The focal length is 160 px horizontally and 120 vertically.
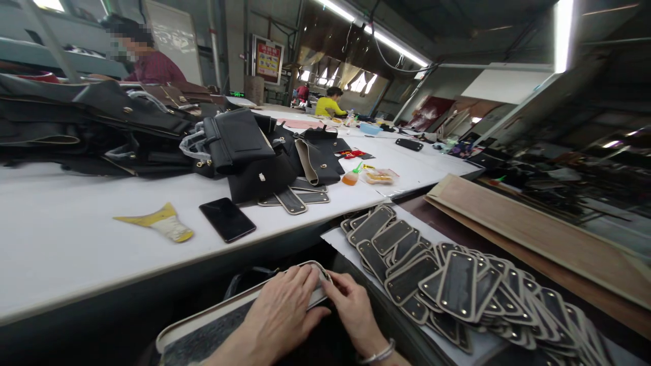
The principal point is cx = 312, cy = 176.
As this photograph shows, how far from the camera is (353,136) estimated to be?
1.463 m

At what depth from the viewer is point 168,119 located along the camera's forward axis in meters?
0.628

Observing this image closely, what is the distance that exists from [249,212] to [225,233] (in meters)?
0.088

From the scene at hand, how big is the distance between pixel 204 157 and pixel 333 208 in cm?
42.8

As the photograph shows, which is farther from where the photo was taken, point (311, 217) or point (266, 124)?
point (266, 124)

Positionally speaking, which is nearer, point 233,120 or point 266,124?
point 233,120

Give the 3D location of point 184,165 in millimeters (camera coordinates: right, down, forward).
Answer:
(-420, -47, 517)

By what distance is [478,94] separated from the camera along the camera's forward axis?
1655 millimetres

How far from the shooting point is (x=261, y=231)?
1.296 ft

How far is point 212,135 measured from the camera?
1.413ft

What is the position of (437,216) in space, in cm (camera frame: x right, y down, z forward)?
(60.3, 25.7, 76.3)

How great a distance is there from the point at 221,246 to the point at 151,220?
0.593 ft

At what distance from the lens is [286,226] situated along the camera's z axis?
0.425m

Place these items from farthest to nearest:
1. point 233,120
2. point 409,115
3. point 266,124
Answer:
point 409,115, point 266,124, point 233,120

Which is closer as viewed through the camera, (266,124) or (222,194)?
(222,194)

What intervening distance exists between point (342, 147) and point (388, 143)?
2.645ft

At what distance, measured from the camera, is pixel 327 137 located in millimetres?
1037

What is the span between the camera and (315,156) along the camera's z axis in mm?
673

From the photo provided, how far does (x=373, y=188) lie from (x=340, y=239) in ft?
1.085

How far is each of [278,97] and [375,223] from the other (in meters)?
3.930

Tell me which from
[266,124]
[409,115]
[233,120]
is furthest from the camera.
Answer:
[409,115]

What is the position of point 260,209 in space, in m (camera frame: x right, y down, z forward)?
(-0.152, 0.128, 0.458)

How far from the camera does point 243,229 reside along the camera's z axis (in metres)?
0.390
